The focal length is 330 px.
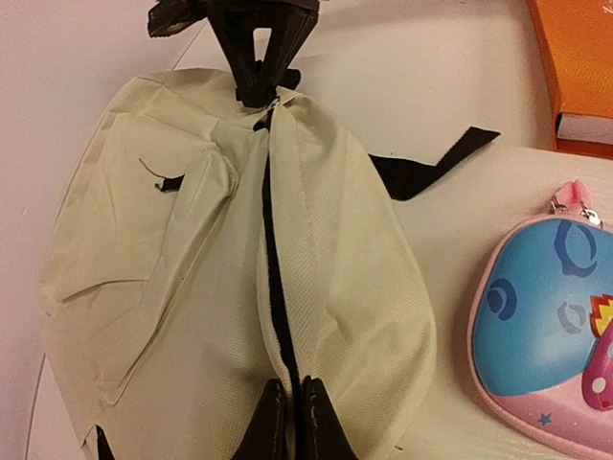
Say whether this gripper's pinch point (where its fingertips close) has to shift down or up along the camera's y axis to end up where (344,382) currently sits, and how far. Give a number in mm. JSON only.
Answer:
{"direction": "down", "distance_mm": 22}

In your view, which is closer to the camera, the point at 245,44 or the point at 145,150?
the point at 245,44

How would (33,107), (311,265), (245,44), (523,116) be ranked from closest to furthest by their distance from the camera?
(311,265) < (523,116) < (245,44) < (33,107)

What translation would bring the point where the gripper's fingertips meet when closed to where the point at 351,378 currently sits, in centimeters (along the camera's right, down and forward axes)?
(2.5, 2.0, 4.6)

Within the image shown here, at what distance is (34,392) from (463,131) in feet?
2.141

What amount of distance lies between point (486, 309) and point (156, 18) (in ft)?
0.932

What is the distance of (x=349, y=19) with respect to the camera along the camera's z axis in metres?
0.303

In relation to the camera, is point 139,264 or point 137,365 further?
point 139,264

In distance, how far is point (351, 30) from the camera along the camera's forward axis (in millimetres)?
292

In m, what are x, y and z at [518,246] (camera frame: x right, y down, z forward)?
(0.094, 0.010, 0.118)

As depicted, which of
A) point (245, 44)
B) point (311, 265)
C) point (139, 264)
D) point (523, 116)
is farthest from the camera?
point (139, 264)

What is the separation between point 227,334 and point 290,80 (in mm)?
203

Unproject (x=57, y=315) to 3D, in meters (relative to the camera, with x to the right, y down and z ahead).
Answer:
(-0.290, 0.110, 0.309)

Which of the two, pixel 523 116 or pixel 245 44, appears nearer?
pixel 523 116

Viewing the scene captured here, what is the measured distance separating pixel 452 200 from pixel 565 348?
0.363ft

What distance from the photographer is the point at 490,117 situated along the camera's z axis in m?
0.187

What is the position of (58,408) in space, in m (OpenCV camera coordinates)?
(-0.303, 0.233, 0.289)

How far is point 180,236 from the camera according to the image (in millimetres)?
242

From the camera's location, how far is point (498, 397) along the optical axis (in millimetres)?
101

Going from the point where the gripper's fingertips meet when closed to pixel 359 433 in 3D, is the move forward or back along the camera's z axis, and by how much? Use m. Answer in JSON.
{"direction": "forward", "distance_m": 0.034}

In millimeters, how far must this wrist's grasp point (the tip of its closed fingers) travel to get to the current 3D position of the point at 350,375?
55

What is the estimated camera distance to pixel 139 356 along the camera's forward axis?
0.736 ft

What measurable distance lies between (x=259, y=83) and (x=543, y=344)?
8.68 inches

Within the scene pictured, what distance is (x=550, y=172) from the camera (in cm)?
15.4

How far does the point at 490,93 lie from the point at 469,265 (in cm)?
12.8

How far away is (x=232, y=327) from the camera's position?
0.539 feet

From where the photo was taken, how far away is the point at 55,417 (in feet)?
0.947
